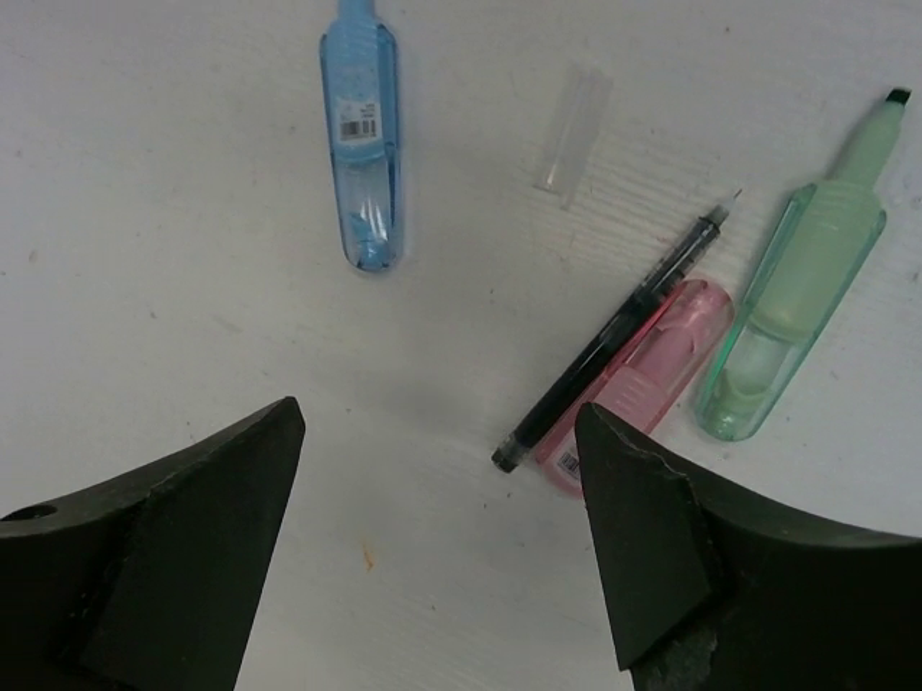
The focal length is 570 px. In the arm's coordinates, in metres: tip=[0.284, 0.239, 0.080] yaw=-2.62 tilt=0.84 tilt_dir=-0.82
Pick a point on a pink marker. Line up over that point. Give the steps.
Pink marker: at (651, 370)
Going straight down, the gripper lands at: (485, 385)
Error right in the image ≈ 0.058 m
Error up in the image ≈ 0.009 m
Image right, in the arm's axes = (cos(yaw), sin(yaw)) = (cos(-2.62), sin(-2.62)) = (-0.867, -0.498)
Image up, in the arm's axes = (-sin(yaw), cos(yaw)) = (0.498, -0.867)
Move = error right × image right + error up × image up = 0.058 × (-0.867, -0.498) + 0.009 × (0.498, -0.867) = (-0.046, -0.037) m
Target = tip + move = (0.284, 0.239) + (-0.046, -0.037) = (0.238, 0.202) m
Length of the move = √((-0.046)² + (-0.037)²) = 0.059 m
Lined up to begin with (within 0.02 m)? 0.059 ≥ 0.02, so no
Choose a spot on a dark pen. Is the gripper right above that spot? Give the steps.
Dark pen: at (673, 267)
Going straight down, the gripper lands at: (485, 385)
Error right in the image ≈ 0.064 m
Error up in the image ≈ 0.044 m
Image right, in the arm's axes = (cos(yaw), sin(yaw)) = (cos(-2.62), sin(-2.62)) = (-0.867, -0.498)
Image up, in the arm's axes = (-sin(yaw), cos(yaw)) = (0.498, -0.867)
Move = error right × image right + error up × image up = 0.064 × (-0.867, -0.498) + 0.044 × (0.498, -0.867) = (-0.034, -0.070) m
Target = tip + move = (0.284, 0.239) + (-0.034, -0.070) = (0.250, 0.169) m
Length of the move = √((-0.034)² + (-0.070)²) = 0.078 m
Lined up (within 0.02 m)? 0.078 ≥ 0.02, so no
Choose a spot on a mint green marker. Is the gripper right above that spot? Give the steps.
Mint green marker: at (830, 226)
Going straight down, the gripper lands at: (485, 385)
Error right in the image ≈ 0.108 m
Error up in the image ≈ 0.055 m
Image right, in the arm's axes = (cos(yaw), sin(yaw)) = (cos(-2.62), sin(-2.62)) = (-0.867, -0.498)
Image up, in the arm's axes = (-sin(yaw), cos(yaw)) = (0.498, -0.867)
Move = error right × image right + error up × image up = 0.108 × (-0.867, -0.498) + 0.055 × (0.498, -0.867) = (-0.066, -0.101) m
Target = tip + move = (0.284, 0.239) + (-0.066, -0.101) = (0.218, 0.138) m
Length of the move = √((-0.066)² + (-0.101)²) = 0.121 m
Lined up (within 0.02 m)? 0.121 ≥ 0.02, so no
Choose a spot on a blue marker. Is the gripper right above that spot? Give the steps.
Blue marker: at (356, 46)
Going straight down, the gripper lands at: (485, 385)
Error right in the image ≈ -0.043 m
Error up in the image ≈ 0.118 m
Image right, in the arm's axes = (cos(yaw), sin(yaw)) = (cos(-2.62), sin(-2.62)) = (-0.867, -0.498)
Image up, in the arm's axes = (-sin(yaw), cos(yaw)) = (0.498, -0.867)
Move = error right × image right + error up × image up = -0.043 × (-0.867, -0.498) + 0.118 × (0.498, -0.867) = (0.096, -0.081) m
Target = tip + move = (0.284, 0.239) + (0.096, -0.081) = (0.380, 0.158) m
Length of the move = √(0.096² + (-0.081)²) = 0.126 m
Lined up (within 0.02 m)? 0.126 ≥ 0.02, so no
